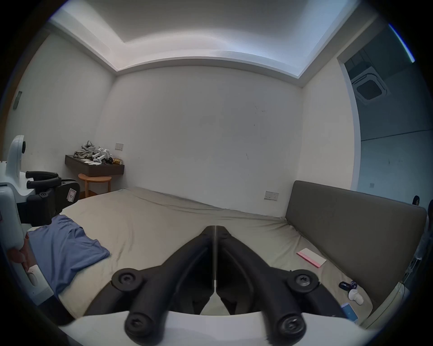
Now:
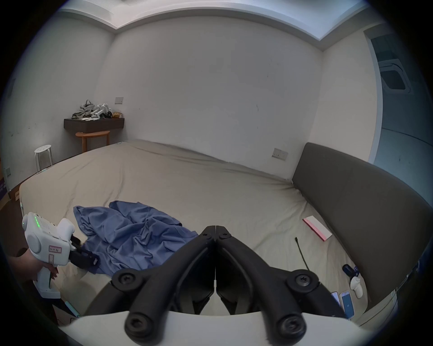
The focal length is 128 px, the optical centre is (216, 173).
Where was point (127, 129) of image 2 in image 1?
[127, 176]
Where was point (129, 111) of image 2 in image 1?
[129, 158]
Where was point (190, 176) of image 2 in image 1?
[191, 227]
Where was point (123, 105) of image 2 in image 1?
[123, 151]
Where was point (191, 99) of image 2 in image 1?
[187, 152]
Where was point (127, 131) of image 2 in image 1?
[127, 179]
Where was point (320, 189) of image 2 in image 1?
[311, 222]
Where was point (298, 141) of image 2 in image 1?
[286, 181]
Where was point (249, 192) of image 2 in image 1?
[245, 237]
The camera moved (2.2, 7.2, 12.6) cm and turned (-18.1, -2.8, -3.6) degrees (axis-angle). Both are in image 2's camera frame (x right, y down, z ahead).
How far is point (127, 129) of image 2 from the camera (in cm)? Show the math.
In image 1: (127, 176)
Lens distortion: too large to triangulate
Estimated depth ~ 137.8 cm
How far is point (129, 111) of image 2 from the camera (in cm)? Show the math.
In image 1: (129, 158)
Lens distortion: too large to triangulate
Estimated depth ~ 128.7 cm
